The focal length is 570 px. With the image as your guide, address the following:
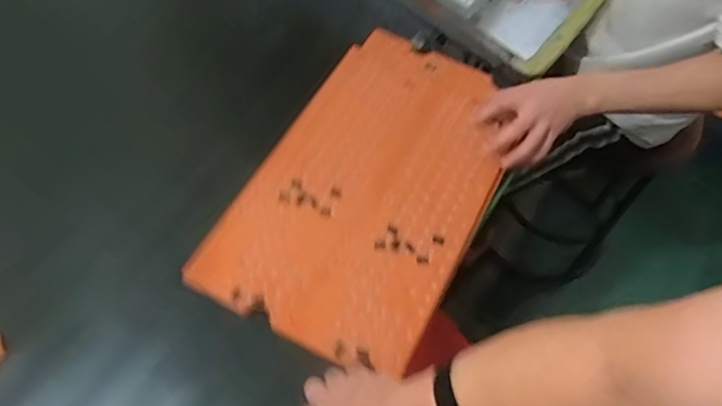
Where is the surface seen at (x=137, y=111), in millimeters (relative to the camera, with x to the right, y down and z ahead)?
(-479, -195, 1220)

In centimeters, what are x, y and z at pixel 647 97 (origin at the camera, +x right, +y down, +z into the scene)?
(38.4, -14.1, 76.5)

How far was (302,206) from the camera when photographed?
72.4cm

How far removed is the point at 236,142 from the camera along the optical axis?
1.303 m

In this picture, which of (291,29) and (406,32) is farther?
(291,29)

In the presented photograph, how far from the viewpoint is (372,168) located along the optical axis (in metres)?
0.756

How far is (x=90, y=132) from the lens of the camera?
118.7 centimetres

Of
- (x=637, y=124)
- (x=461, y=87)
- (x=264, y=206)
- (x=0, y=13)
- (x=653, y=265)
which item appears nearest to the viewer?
(x=264, y=206)

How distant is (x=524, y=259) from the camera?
1430 millimetres

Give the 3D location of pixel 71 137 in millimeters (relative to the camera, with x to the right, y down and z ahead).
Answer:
(-597, -134, 1176)

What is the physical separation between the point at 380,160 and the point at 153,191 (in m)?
0.686

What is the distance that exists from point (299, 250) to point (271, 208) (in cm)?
7.0

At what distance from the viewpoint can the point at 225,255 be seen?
2.221ft

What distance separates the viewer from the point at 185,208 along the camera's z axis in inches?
50.37

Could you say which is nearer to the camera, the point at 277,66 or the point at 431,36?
the point at 431,36

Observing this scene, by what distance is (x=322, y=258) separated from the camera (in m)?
0.685

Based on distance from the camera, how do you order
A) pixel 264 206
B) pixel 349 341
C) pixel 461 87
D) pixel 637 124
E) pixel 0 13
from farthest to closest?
pixel 0 13 → pixel 637 124 → pixel 461 87 → pixel 264 206 → pixel 349 341

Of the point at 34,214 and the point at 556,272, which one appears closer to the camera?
the point at 34,214

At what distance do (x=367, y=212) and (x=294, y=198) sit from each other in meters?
0.096

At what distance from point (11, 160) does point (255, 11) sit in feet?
1.865

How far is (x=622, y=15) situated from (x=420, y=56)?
0.329 meters

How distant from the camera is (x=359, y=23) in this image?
105.0 centimetres

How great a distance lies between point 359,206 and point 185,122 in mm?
686
